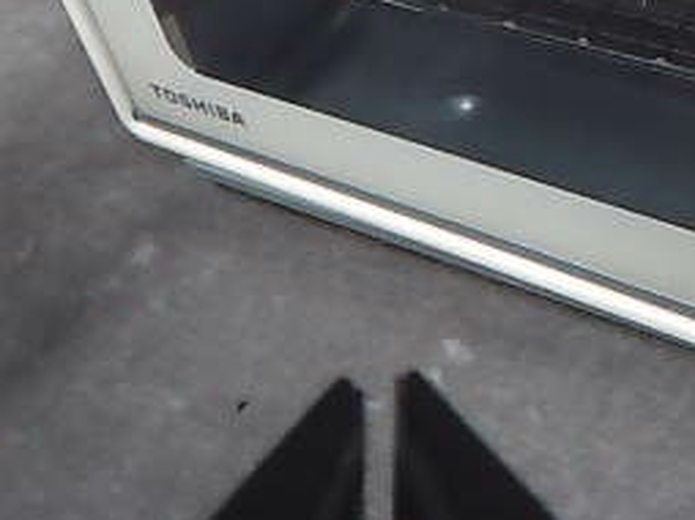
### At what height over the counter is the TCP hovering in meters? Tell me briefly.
The fingertips are 0.205 m off the counter.

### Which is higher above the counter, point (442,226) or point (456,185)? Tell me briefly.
The one that's higher is point (456,185).

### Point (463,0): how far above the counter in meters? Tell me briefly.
Measured up from the counter, point (463,0) is at 0.027 m.

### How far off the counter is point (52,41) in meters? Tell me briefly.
Point (52,41) is 0.000 m above the counter.

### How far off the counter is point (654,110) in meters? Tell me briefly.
Point (654,110) is 0.030 m above the counter.

